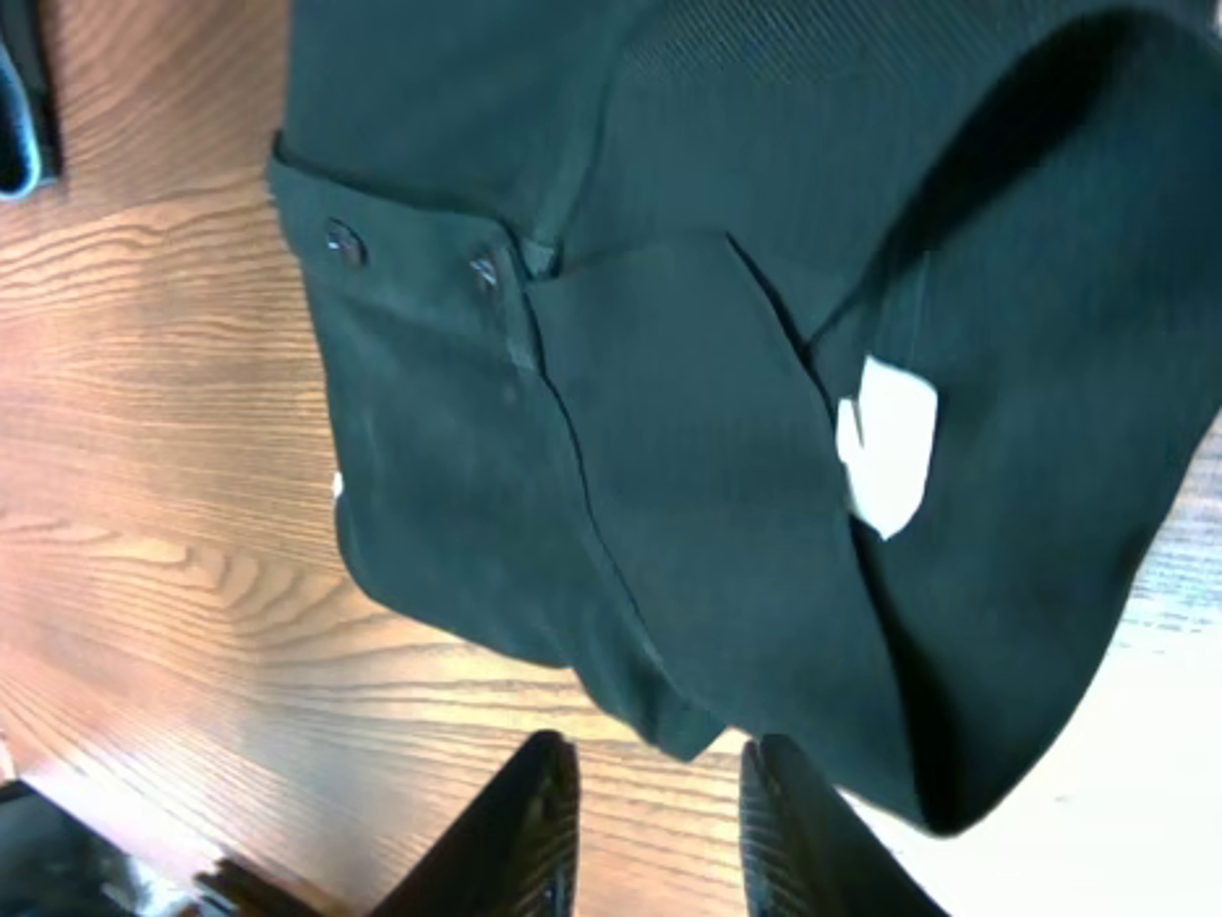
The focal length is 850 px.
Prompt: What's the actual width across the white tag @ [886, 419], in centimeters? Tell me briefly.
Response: Edge to edge, the white tag @ [886, 419] spans 1.8 centimeters.

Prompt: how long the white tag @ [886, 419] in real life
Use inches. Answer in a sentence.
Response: A ruler laid along the white tag @ [886, 419] would read about 1.3 inches.

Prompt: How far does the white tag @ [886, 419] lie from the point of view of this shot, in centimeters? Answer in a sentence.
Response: Looking through the camera, the white tag @ [886, 419] is about 16.1 centimeters away.

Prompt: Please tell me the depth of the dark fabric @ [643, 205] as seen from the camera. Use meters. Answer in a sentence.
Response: The dark fabric @ [643, 205] appears at a camera distance of 0.173 meters.

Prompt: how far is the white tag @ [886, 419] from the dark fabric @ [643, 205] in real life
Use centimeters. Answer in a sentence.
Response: A straight line from the dark fabric @ [643, 205] to the white tag @ [886, 419] would be 6.5 centimeters long.

